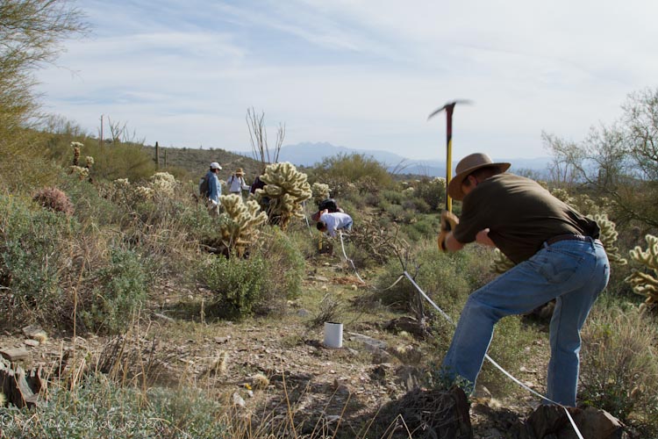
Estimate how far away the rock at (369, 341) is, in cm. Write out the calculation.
Edges: (347, 333), (386, 348)
True size ≈ 41.2 cm
Size in pixels = √((386 - 347)² + (348 - 333)²) = 42 px
Focal length ≈ 600 px
Distance from the camera = focal length · true size / size in pixels = 600 · 41.2 / 42 = 588.6 cm
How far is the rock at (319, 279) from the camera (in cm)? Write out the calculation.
Edges: (308, 277), (328, 279)
True size ≈ 30.7 cm
Size in pixels = √((328 - 308)² + (279 - 277)²) = 20 px
Distance from the camera = focal length · true size / size in pixels = 600 · 30.7 / 20 = 921.0 cm
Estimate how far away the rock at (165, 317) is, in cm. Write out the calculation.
Edges: (153, 313), (175, 321)
True size ≈ 22.3 cm
Size in pixels = √((175 - 153)² + (321 - 313)²) = 23 px
Distance from the camera = focal length · true size / size in pixels = 600 · 22.3 / 23 = 581.7 cm
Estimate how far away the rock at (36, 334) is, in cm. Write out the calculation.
Edges: (22, 328), (48, 338)
True size ≈ 23.0 cm
Size in pixels = √((48 - 22)² + (338 - 328)²) = 28 px
Distance from the camera = focal length · true size / size in pixels = 600 · 23.0 / 28 = 492.9 cm
